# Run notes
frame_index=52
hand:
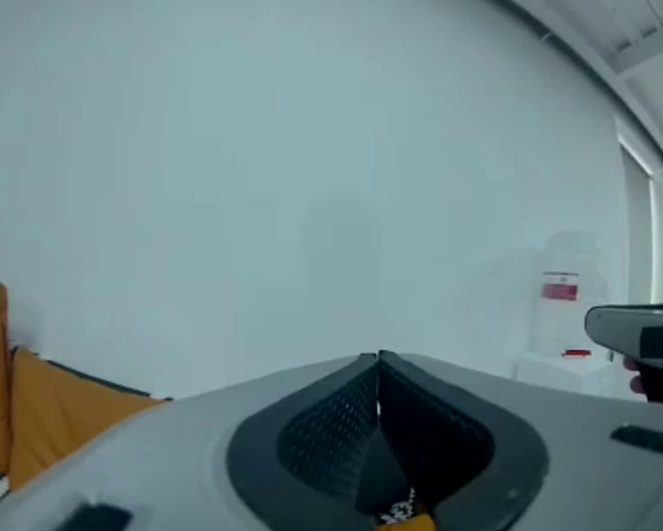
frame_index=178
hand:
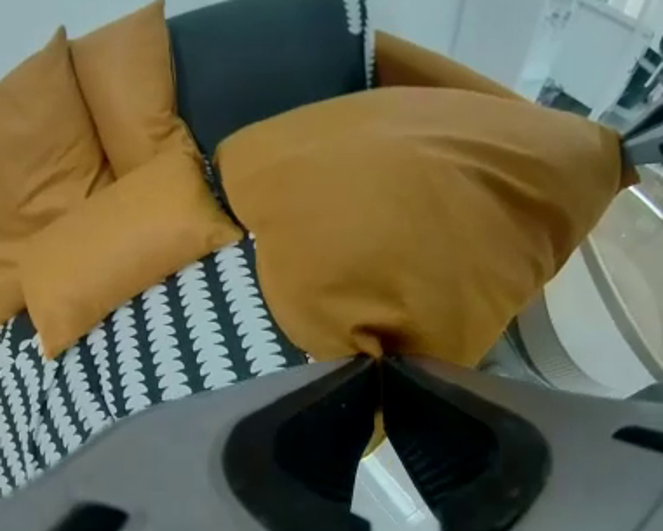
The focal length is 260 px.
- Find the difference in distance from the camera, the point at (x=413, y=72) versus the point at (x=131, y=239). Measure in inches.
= 5
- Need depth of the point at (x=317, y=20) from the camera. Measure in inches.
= 17
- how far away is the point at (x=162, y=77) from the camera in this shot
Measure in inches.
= 13
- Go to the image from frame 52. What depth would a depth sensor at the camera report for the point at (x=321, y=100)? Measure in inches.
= 29
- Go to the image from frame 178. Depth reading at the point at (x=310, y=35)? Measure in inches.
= 18
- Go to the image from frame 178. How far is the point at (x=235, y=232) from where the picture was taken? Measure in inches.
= 14
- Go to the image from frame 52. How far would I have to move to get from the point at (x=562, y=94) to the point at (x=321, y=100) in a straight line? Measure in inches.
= 61
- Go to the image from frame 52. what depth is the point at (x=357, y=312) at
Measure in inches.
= 31
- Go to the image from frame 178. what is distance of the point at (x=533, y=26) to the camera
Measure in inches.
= 17
